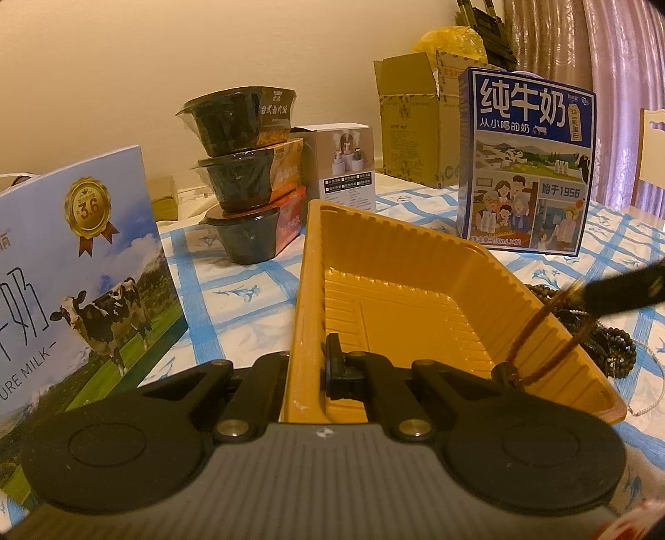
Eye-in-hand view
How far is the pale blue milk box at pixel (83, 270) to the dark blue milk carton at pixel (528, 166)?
approx. 54.4 centimetres
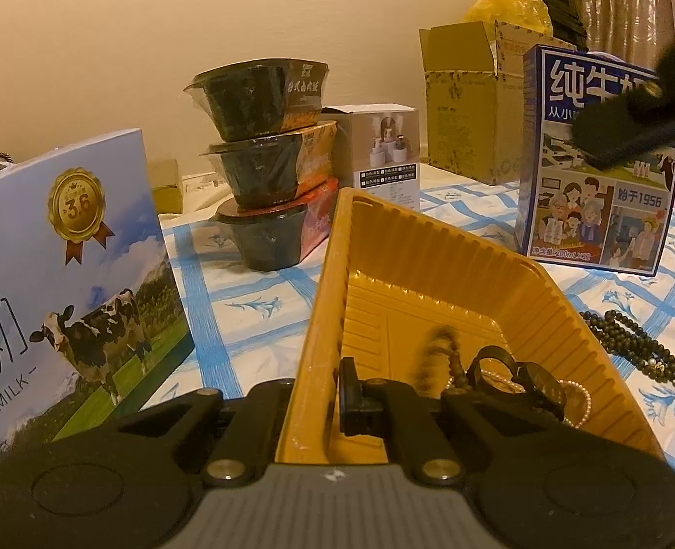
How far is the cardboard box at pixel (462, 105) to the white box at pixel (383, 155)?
approx. 42.2 centimetres
